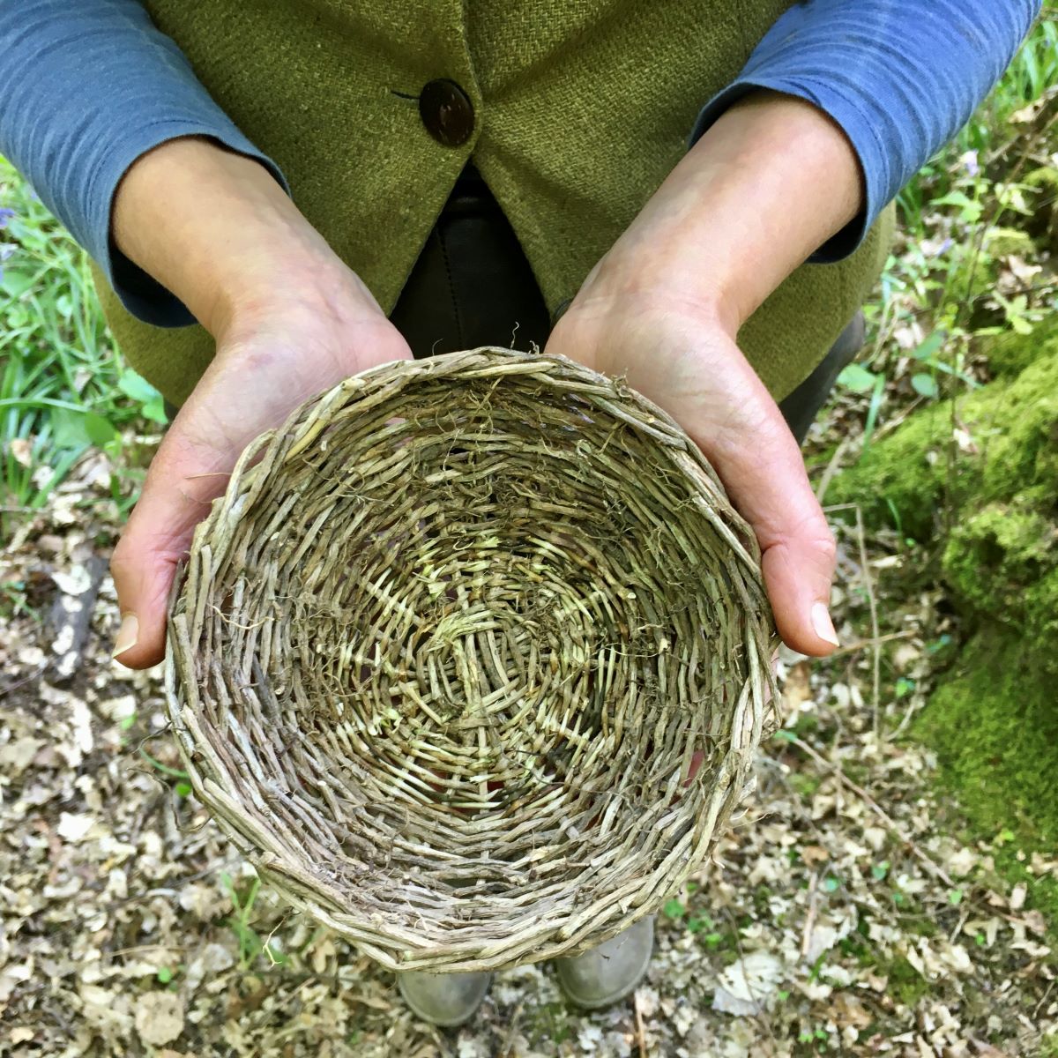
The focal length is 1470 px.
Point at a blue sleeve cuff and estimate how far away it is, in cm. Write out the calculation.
Location: (100, 233)
Edges: (122, 305), (184, 121)
Size in the image = √((184 − 122)² + (305 − 121)²) = 194 px
True size ≈ 7.2 cm
Distance from the camera = focal length × true size ÷ size in the image = 1470 × 7.2 ÷ 194 = 54.6 cm
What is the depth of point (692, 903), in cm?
69.9
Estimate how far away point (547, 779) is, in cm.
59.9
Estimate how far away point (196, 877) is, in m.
0.707
